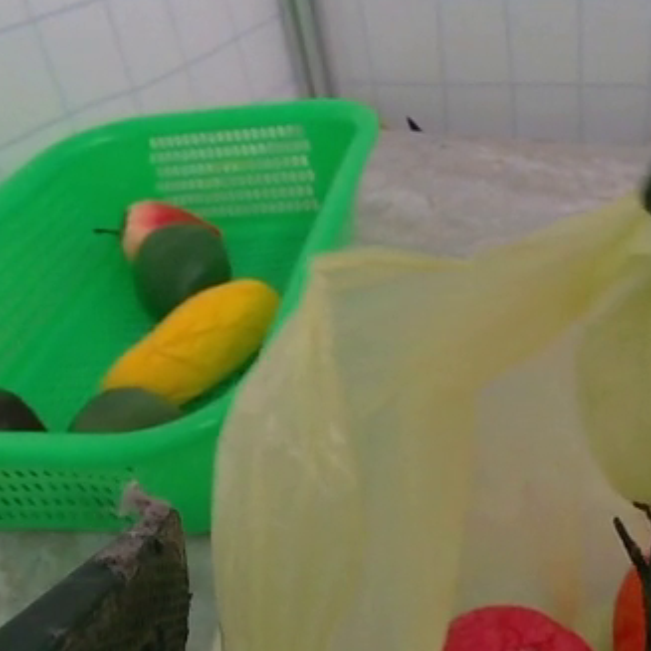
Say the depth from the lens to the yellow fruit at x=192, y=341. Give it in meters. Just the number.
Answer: 0.446
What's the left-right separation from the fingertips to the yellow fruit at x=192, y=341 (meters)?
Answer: left by 0.126
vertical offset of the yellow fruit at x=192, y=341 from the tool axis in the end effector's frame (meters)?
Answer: down by 0.163
